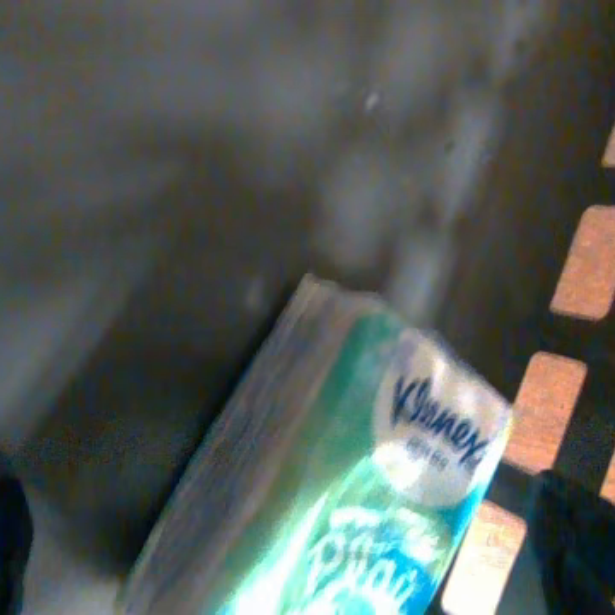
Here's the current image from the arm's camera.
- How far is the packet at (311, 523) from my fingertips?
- 0.8 cm
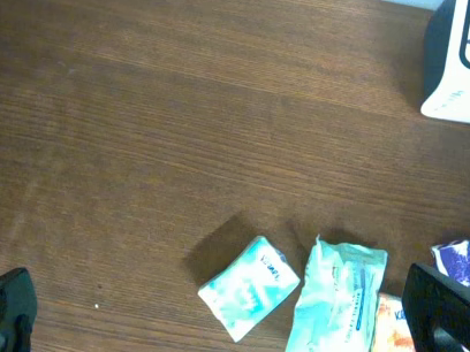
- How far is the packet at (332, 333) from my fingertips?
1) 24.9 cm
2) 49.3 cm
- 1)
